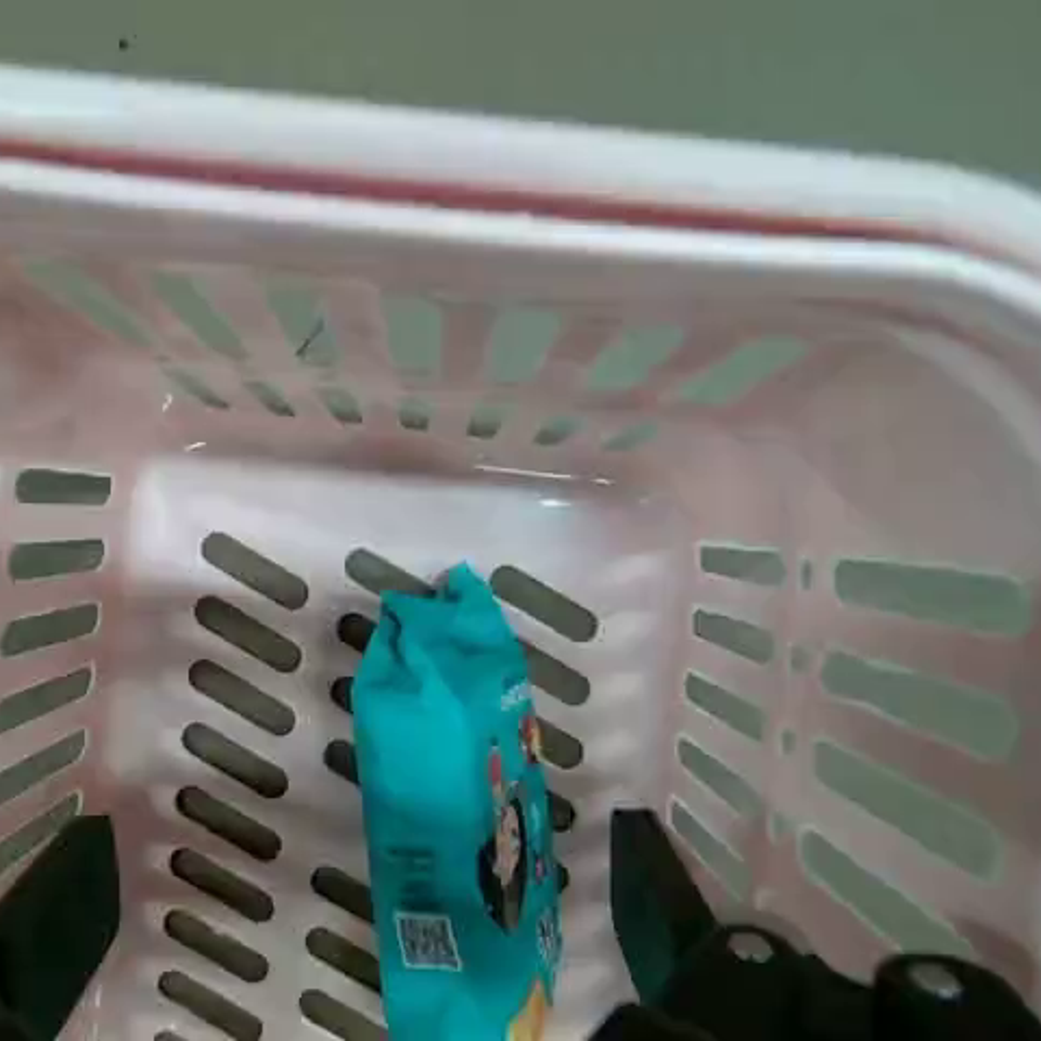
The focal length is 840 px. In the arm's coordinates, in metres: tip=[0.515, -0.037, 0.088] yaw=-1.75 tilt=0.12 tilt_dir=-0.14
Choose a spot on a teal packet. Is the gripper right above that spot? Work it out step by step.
Teal packet: at (454, 797)
Going straight down, the gripper lands at: (381, 762)
Gap right in the image: about 0.017 m
Gap up in the image: about -0.007 m
Image right, in the arm's axes = (cos(yaw), sin(yaw)) = (cos(-1.75), sin(-1.75)) = (-0.178, -0.984)
Image up, in the arm's axes = (-sin(yaw), cos(yaw)) = (0.984, -0.178)
Move = gap right * image right + gap up * image up = 0.017 * (-0.178, -0.984) + (-0.007) * (0.984, -0.178) = (-0.010, -0.015) m
New position = tip + move = (0.515, -0.037) + (-0.010, -0.015) = (0.505, -0.052) m
Length of the move = sqrt((-0.010)^2 + (-0.015)^2) = 0.018 m
Lined up (within 0.02 m)? 0.018 < 0.02, so yes
